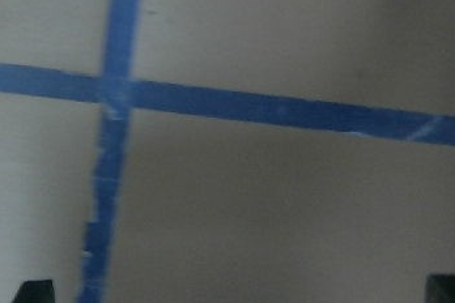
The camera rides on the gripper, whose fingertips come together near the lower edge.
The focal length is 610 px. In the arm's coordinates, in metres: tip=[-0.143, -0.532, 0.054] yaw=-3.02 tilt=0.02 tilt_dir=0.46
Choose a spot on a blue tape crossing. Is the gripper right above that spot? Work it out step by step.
Blue tape crossing: pixel (115, 92)
Where the gripper would land: (228, 215)
Offset right in the image ≈ -0.038 m
Offset up in the image ≈ 0.045 m
Image right, in the arm's axes = (cos(yaw), sin(yaw)) = (cos(-3.02), sin(-3.02)) = (-0.993, -0.121)
Image up, in the arm's axes = (-sin(yaw), cos(yaw)) = (0.121, -0.993)
Move = offset right * image right + offset up * image up = -0.038 * (-0.993, -0.121) + 0.045 * (0.121, -0.993) = (0.043, -0.040) m
New position = tip + move = (-0.143, -0.532) + (0.043, -0.040) = (-0.100, -0.572) m
Distance to move = sqrt(0.043^2 + (-0.040)^2) = 0.059 m
Lined up (within 0.02 m)? 0.059 >= 0.02, so no
